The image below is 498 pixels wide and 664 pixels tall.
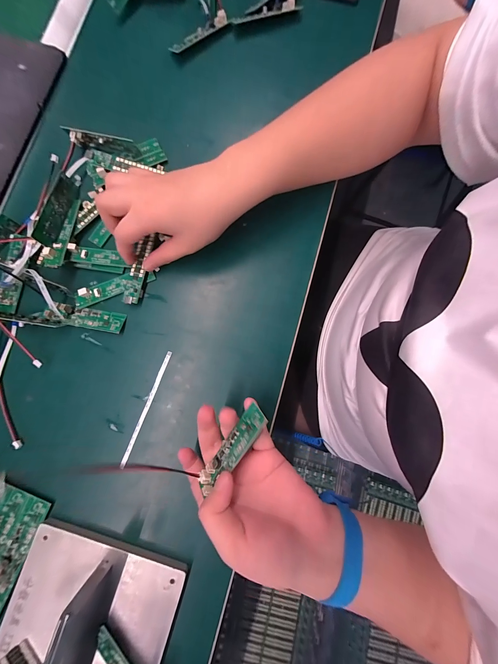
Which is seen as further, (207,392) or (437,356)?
(207,392)

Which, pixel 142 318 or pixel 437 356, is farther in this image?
pixel 142 318

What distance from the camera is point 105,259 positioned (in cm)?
27.0

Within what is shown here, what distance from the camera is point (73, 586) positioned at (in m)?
0.23

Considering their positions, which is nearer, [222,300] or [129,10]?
[222,300]

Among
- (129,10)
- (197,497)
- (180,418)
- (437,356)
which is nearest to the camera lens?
(437,356)

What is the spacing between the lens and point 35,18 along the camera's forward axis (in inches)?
23.78

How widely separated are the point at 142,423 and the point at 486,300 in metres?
0.30

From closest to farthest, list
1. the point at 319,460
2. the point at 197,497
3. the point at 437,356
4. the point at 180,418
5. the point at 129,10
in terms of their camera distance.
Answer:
the point at 437,356 < the point at 197,497 < the point at 180,418 < the point at 129,10 < the point at 319,460

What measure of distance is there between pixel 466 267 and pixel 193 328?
233 millimetres

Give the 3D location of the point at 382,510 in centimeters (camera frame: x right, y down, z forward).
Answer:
(27.4, 36.9, 53.2)

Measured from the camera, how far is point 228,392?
25.3 cm

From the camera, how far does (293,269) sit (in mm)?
281

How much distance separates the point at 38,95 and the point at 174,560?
0.52 metres

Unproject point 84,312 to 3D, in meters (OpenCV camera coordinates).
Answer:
(-0.168, -0.020, 0.265)

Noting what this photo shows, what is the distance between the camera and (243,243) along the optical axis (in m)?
0.28

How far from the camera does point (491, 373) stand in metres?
0.16

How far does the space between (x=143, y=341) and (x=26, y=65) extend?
0.36 m

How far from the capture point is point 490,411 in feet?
0.52

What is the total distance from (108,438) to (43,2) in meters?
1.01

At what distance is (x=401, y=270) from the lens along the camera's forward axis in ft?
1.03

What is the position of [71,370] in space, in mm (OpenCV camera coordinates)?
(-181, 40, 264)

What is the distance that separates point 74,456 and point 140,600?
5.43 inches
